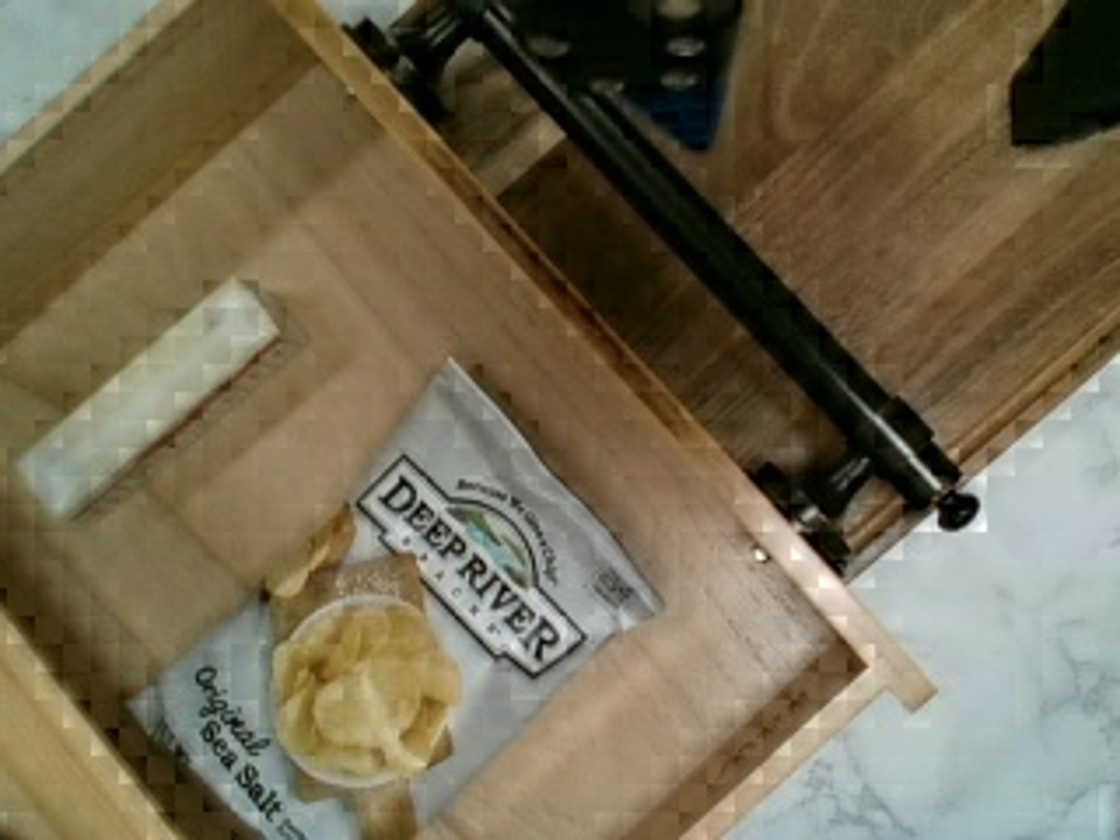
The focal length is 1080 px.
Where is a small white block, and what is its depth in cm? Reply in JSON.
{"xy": [148, 397], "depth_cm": 42.5}
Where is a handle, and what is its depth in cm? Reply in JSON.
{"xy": [719, 264], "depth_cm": 38.6}
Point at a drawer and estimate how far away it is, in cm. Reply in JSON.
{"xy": [631, 526], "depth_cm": 43.7}
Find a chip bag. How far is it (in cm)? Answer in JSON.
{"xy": [404, 645], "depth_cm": 40.4}
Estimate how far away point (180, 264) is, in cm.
46.4
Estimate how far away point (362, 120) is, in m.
0.463
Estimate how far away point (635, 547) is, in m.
0.436
